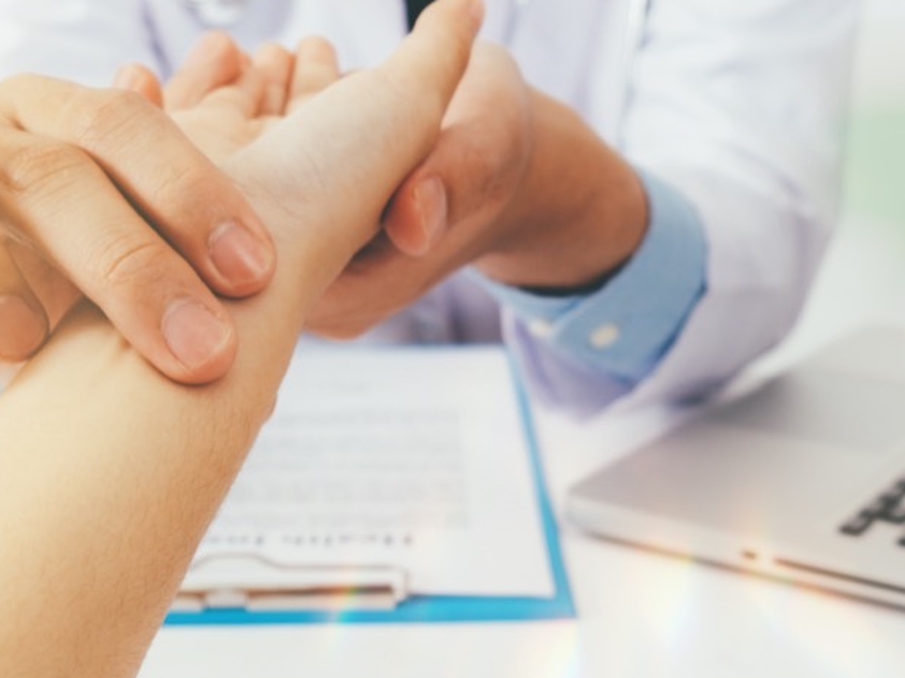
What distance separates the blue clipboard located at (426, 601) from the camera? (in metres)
Around 0.822 metres.
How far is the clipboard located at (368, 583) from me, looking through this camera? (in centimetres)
It's roughly 81.5 centimetres from the lens.
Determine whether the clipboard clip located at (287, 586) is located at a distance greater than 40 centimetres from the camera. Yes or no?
Yes.
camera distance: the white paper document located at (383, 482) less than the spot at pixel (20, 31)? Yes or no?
Yes.
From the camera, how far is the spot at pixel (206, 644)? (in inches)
I'd estimate 31.1 inches.
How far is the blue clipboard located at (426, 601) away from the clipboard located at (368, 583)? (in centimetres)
Looks like 2.7 centimetres.
